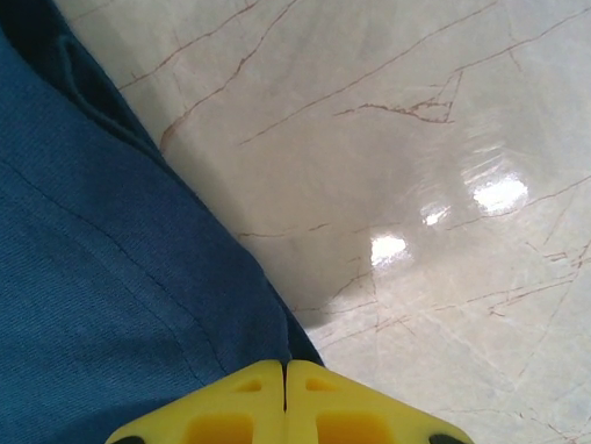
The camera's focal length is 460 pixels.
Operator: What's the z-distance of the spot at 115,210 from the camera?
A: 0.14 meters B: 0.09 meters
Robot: B
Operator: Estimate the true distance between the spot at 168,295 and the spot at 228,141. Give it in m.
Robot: 0.03 meters.
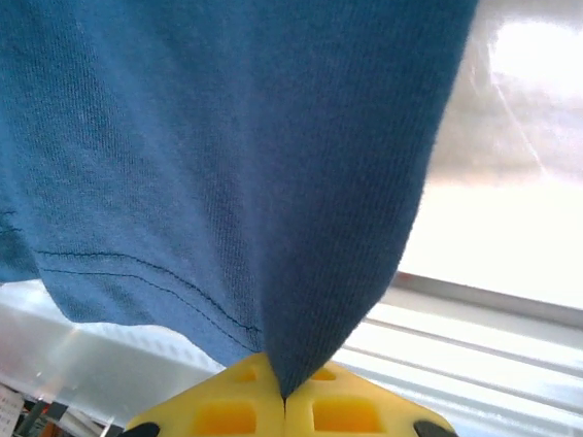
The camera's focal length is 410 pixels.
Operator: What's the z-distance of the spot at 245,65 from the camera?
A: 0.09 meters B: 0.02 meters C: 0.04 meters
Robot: A
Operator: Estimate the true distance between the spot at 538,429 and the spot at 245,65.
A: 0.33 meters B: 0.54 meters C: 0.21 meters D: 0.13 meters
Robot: C
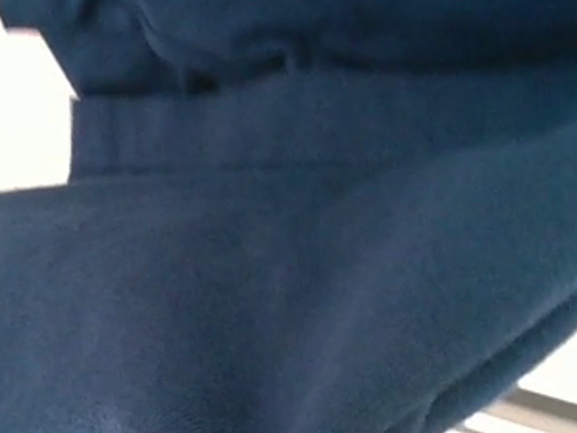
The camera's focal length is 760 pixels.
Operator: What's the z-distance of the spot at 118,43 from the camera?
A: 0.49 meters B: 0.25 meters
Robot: B
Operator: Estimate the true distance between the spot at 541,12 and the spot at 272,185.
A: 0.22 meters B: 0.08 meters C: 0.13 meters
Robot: B
